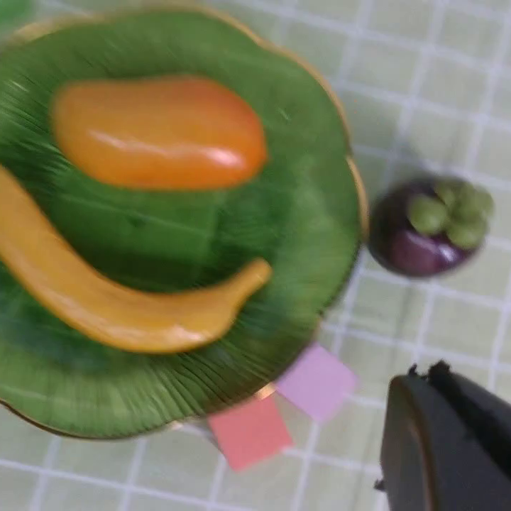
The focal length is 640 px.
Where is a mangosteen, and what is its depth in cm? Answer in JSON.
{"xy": [433, 213], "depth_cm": 34.9}
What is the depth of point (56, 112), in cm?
35.4
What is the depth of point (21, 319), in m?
0.368
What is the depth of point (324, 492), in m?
0.379
